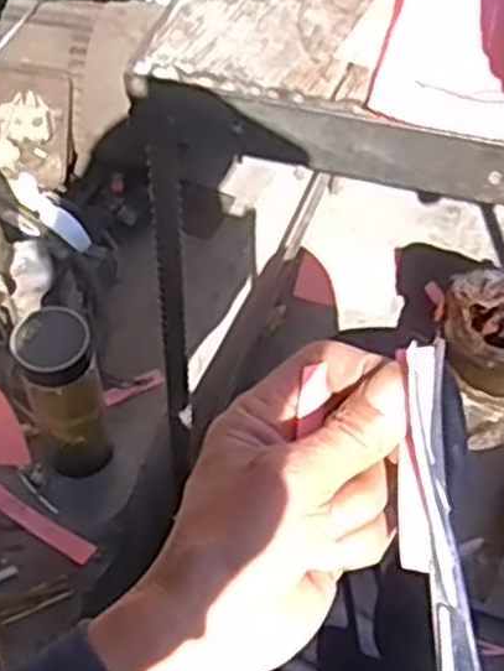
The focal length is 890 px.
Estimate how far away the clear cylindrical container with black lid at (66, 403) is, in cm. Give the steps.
Endpoints: (44, 307), (76, 478)
Real size ≈ 15.4 cm
Size in pixels = √((76 − 44)² + (478 − 307)²) = 174 px
Distance = focal length × real size / size in pixels = 890 × 15.4 / 174 = 78.8 cm
